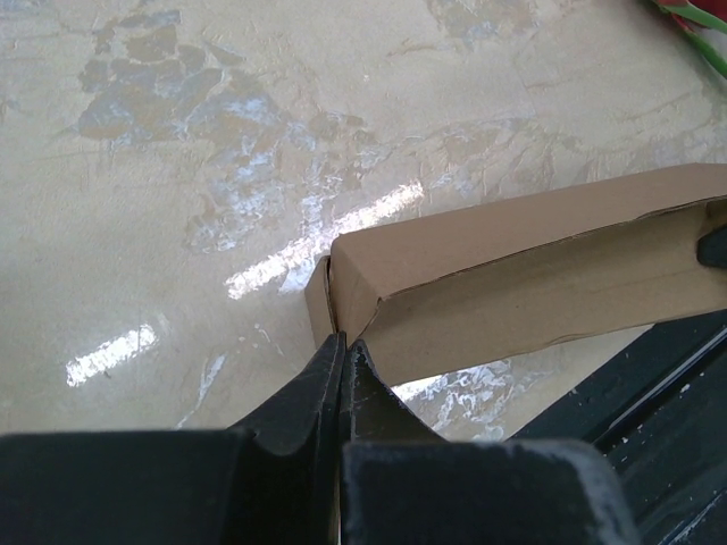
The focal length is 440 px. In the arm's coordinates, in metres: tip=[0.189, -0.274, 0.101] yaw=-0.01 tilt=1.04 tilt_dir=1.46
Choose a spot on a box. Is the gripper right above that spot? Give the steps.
Box: pixel (456, 290)
Spot straight below the gripper: (323, 354)
Error right in the picture ≈ 0.048 m
Error up in the picture ≈ 0.024 m
Picture right, in the arm's axes = (cos(yaw), sin(yaw)) = (cos(-0.01), sin(-0.01)) = (1.000, -0.010)
Picture up, in the arm's axes = (-sin(yaw), cos(yaw)) = (0.010, 1.000)
Move = error right · picture right + error up · picture up = 0.048 · (1.000, -0.010) + 0.024 · (0.010, 1.000) = (0.048, 0.024) m
Target = tip + move = (0.189, -0.274) + (0.048, 0.024) = (0.237, -0.250) m
Length of the move = √(0.048² + 0.024²) = 0.054 m
Lined up (within 0.02 m)? 0.054 ≥ 0.02, so no
